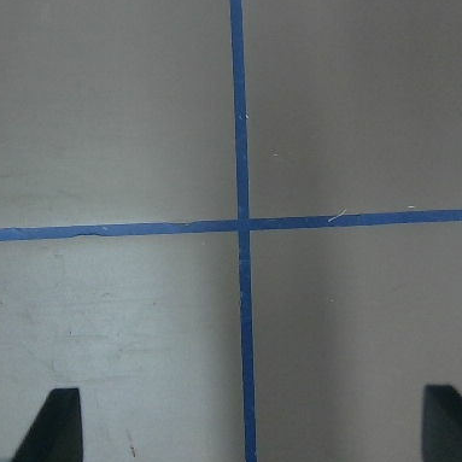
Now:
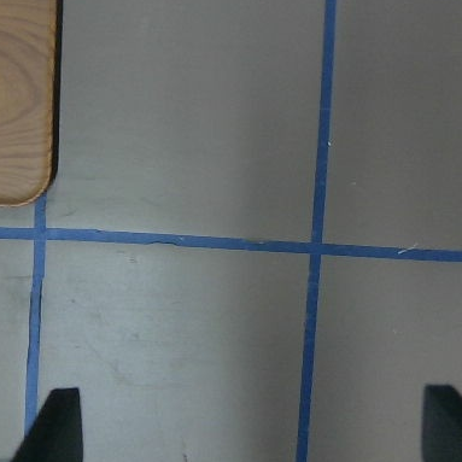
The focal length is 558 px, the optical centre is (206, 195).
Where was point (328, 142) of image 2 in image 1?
[245, 115]
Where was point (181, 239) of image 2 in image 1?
[105, 229]
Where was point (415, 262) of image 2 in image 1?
[346, 229]
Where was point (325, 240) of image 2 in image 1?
[252, 216]
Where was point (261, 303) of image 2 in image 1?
[193, 286]
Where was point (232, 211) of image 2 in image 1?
[154, 195]
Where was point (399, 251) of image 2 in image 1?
[330, 219]
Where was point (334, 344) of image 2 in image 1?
[273, 320]
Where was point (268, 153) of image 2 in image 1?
[185, 132]
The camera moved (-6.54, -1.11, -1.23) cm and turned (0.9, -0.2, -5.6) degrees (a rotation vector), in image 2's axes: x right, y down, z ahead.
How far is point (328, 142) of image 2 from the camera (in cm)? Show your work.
Match in image 1: (245, 115)
Lens distortion: small
Corrected for the turn = (245, 115) rotated by (-0.9, 0.2, 5.6) degrees = (254, 128)
Disparity in x = 254 - 328 = -74 px
Pixels from centre = 254 - 206 = 48 px
Depth = (focal length · move right - pixels from centre · move ahead) / disparity = (558 · (-6.54) - 48 · (-1.23)) / (-74) = (-3649.32 - (-59.04)) / (-74) = -3590.28 / (-74) = 48.5 cm
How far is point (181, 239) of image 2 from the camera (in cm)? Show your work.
Match in image 1: (105, 229)
Lens distortion: small
Corrected for the turn = (105, 229) rotated by (-0.9, 0.2, 5.6) degrees = (104, 228)
Disparity in x = 104 - 181 = -77 px
Pixels from centre = 104 - 206 = -102 px
Depth = (focal length · move right - pixels from centre · move ahead) / disparity = (558 · (-6.54) - (-102) · (-1.23)) / (-77) = (-3649.32 - 125.46) / (-77) = -3774.78 / (-77) = 49.0 cm
